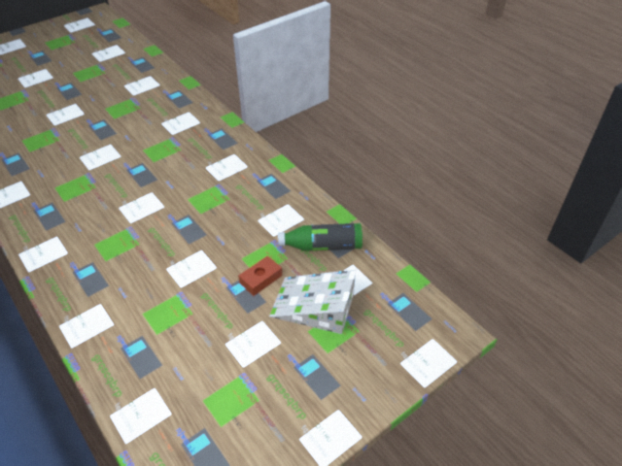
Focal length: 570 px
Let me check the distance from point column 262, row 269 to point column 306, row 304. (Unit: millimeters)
approximately 133 millimeters
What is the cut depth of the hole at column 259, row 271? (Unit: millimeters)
approximately 10 millimeters
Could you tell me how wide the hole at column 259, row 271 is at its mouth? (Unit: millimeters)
approximately 23 millimeters
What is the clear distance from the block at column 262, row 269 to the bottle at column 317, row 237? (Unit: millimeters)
approximately 36 millimeters
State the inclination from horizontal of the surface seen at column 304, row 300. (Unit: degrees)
approximately 27°
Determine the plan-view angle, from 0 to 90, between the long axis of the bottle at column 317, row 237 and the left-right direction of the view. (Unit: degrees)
approximately 3°
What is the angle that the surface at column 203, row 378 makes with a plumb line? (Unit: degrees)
approximately 90°
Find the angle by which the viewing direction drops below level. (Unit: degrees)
approximately 47°
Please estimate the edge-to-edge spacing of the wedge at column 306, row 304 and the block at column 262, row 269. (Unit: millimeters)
approximately 7 millimeters
